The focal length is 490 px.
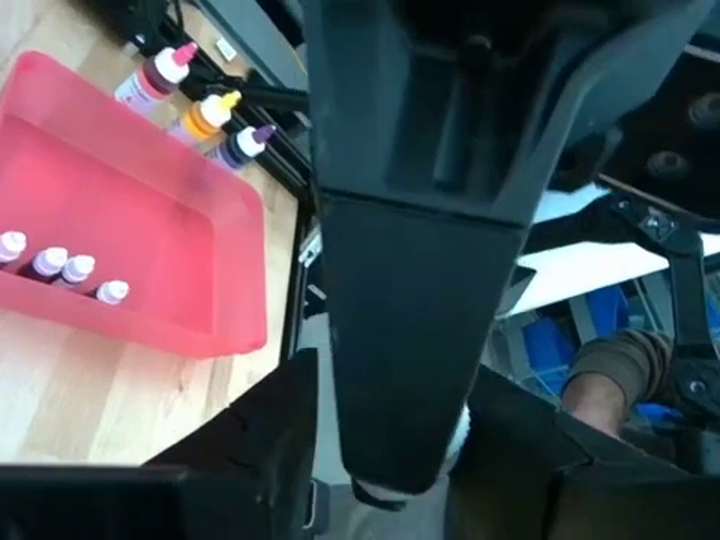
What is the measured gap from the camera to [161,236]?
1.550ft

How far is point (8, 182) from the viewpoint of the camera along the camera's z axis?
1.171ft

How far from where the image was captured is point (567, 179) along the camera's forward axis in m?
0.13

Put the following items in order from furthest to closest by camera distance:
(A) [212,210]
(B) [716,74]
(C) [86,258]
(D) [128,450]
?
(A) [212,210]
(D) [128,450]
(C) [86,258]
(B) [716,74]

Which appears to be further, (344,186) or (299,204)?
(299,204)

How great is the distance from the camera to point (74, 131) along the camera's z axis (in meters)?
0.41

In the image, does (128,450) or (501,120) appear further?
(128,450)

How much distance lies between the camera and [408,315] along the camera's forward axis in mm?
68

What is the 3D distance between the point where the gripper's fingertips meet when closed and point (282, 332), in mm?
495

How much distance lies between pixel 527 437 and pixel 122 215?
455 millimetres

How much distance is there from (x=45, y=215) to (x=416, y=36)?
1.308ft

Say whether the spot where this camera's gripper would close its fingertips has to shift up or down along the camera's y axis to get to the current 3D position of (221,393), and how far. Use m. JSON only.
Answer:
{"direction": "down", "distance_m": 0.102}

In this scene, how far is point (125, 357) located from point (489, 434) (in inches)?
15.51

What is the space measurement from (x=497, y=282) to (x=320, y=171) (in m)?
0.03

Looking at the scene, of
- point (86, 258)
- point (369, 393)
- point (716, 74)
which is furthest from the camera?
point (86, 258)

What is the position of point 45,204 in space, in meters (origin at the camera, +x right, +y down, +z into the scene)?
(-0.258, -0.054, 0.378)

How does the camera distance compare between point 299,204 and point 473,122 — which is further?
point 299,204

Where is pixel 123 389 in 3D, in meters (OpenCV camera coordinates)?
(-0.194, 0.098, 0.383)

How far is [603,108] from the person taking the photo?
0.257 feet

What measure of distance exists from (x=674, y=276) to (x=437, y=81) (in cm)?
65.1

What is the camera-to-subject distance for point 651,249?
2.114 ft

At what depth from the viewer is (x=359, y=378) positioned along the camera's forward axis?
6.8 centimetres

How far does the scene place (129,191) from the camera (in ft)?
1.50

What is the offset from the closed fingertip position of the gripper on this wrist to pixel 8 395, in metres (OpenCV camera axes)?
(-0.241, 0.065, 0.199)

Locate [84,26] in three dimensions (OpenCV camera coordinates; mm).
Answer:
(-285, -253, 480)

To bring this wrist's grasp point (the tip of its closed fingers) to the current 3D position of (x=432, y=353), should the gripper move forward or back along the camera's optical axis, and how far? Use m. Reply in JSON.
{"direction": "back", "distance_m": 0.042}

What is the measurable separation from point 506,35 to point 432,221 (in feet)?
0.10
